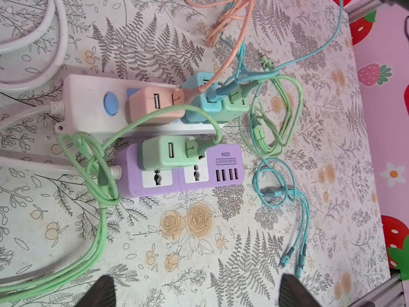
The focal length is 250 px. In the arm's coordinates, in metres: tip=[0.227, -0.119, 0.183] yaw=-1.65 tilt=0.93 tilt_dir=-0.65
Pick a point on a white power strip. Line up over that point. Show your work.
White power strip: at (86, 98)
Going straight down, the gripper lands at: (88, 251)
Gap right in the image ~ -0.019 m
Gap up in the image ~ 0.122 m
Image right, in the arm's axes = (cos(yaw), sin(yaw)) = (cos(-1.65), sin(-1.65)) = (-0.079, -0.997)
Image up, in the arm's axes = (-sin(yaw), cos(yaw)) = (0.997, -0.079)
Move = gap right * image right + gap up * image up = -0.019 * (-0.079, -0.997) + 0.122 * (0.997, -0.079) = (0.123, 0.009) m
Target = tip + move = (0.227, -0.119) + (0.123, 0.009) = (0.350, -0.110) m
Length of the move = sqrt(0.123**2 + 0.009**2) = 0.123 m
Lined up to begin with (within 0.02 m)? 0.123 >= 0.02, so no
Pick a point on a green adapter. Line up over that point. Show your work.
Green adapter: at (161, 153)
Going straight down, the gripper lands at: (88, 251)
Gap right in the image ~ 0.036 m
Gap up in the image ~ 0.073 m
Image right, in the arm's axes = (cos(yaw), sin(yaw)) = (cos(-1.65), sin(-1.65)) = (-0.079, -0.997)
Image up, in the arm's axes = (-sin(yaw), cos(yaw)) = (0.997, -0.079)
Move = gap right * image right + gap up * image up = 0.036 * (-0.079, -0.997) + 0.073 * (0.997, -0.079) = (0.070, -0.042) m
Target = tip + move = (0.227, -0.119) + (0.070, -0.042) = (0.297, -0.161) m
Length of the move = sqrt(0.070**2 + (-0.042)**2) = 0.082 m
Lined up to begin with (within 0.02 m)? 0.082 >= 0.02, so no
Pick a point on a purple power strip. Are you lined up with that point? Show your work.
Purple power strip: at (223, 172)
Going straight down, the gripper lands at: (88, 251)
Gap right in the image ~ 0.148 m
Gap up in the image ~ 0.075 m
Image right, in the arm's axes = (cos(yaw), sin(yaw)) = (cos(-1.65), sin(-1.65)) = (-0.079, -0.997)
Image up, in the arm's axes = (-sin(yaw), cos(yaw)) = (0.997, -0.079)
Move = gap right * image right + gap up * image up = 0.148 * (-0.079, -0.997) + 0.075 * (0.997, -0.079) = (0.063, -0.153) m
Target = tip + move = (0.227, -0.119) + (0.063, -0.153) = (0.290, -0.272) m
Length of the move = sqrt(0.063**2 + (-0.153)**2) = 0.165 m
Lined up (within 0.02 m)? 0.165 >= 0.02, so no
